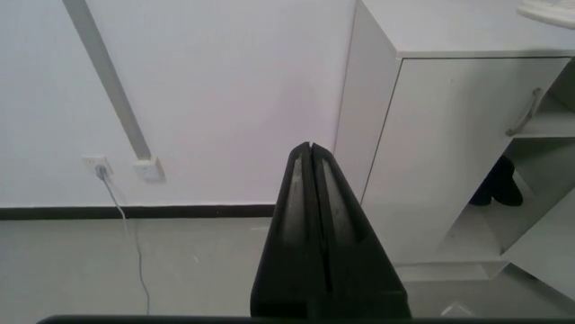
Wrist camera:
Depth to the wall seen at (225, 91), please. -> Its depth is about 638 millimeters.
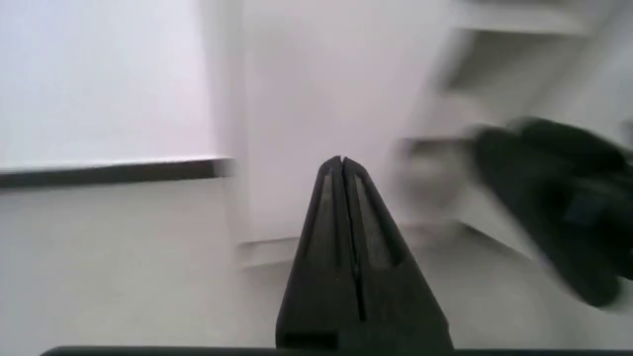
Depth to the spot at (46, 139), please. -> Its depth is about 512 millimeters.
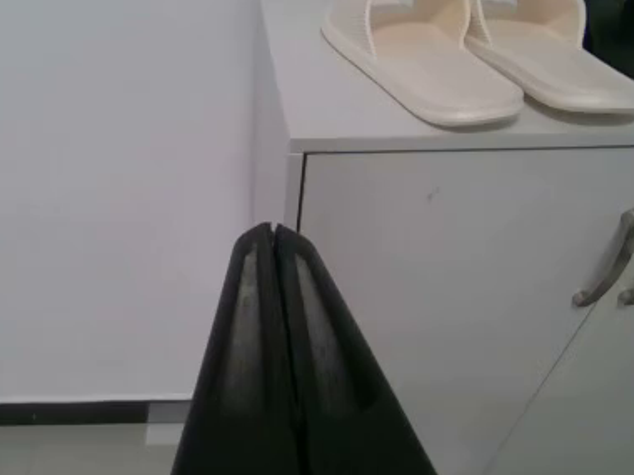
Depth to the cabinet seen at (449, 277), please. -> Its depth is about 357 millimeters.
